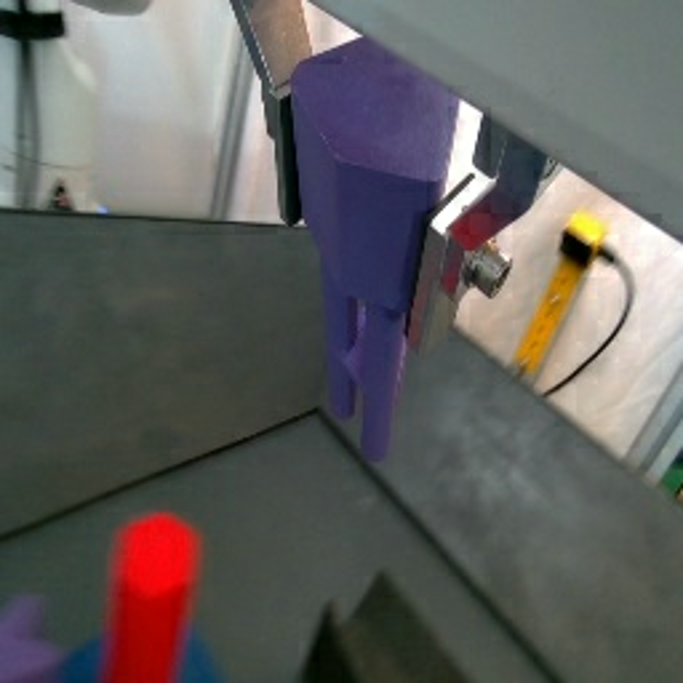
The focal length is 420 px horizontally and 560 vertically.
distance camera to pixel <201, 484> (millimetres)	458
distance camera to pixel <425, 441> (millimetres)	562
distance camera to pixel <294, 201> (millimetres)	148
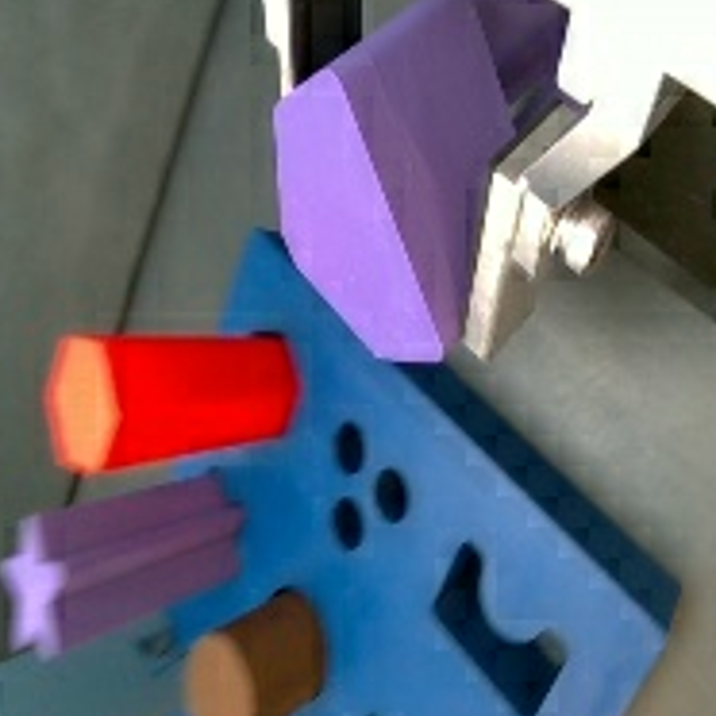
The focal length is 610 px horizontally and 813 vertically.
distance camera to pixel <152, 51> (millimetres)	386
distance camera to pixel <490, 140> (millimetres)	148
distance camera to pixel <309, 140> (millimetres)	142
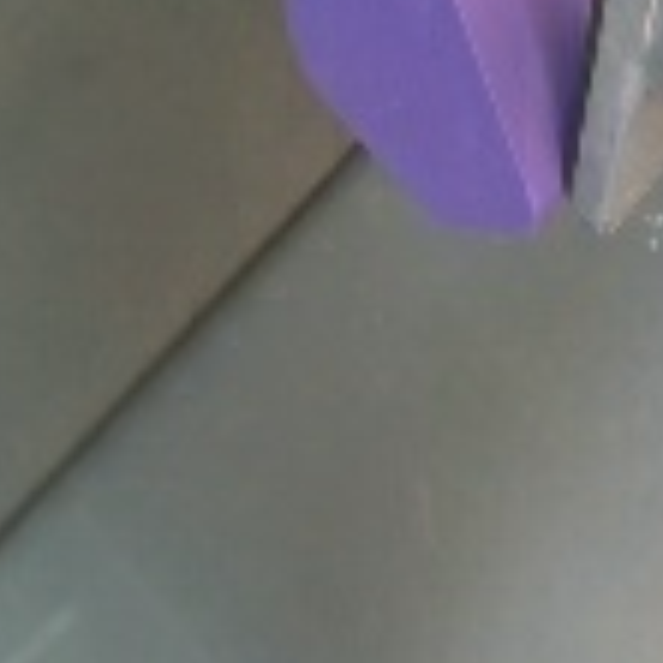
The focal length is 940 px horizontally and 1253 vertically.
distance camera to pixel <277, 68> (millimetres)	340
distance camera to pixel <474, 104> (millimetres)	137
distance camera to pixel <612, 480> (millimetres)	321
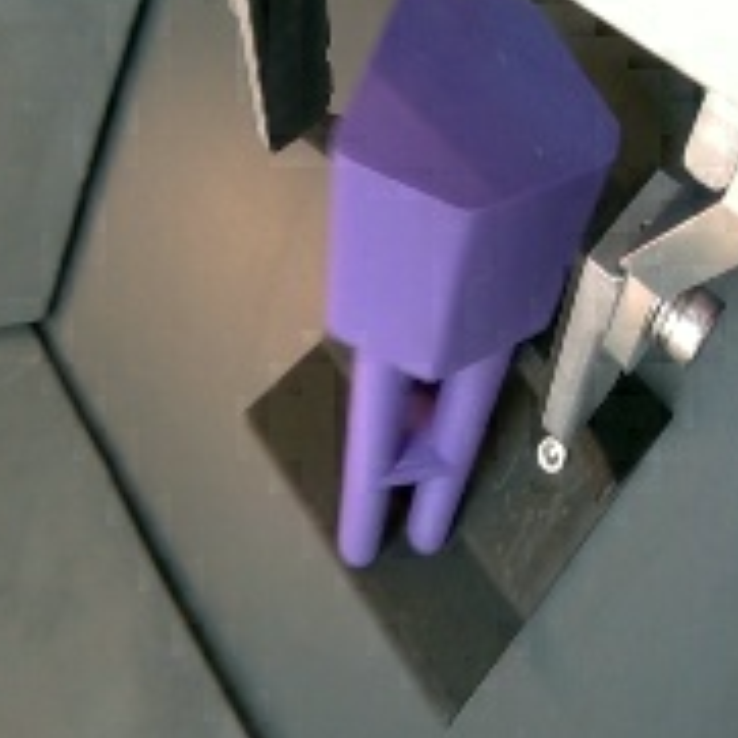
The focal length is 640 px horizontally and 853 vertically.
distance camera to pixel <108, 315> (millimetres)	371
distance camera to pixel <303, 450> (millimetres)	256
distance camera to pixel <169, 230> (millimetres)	335
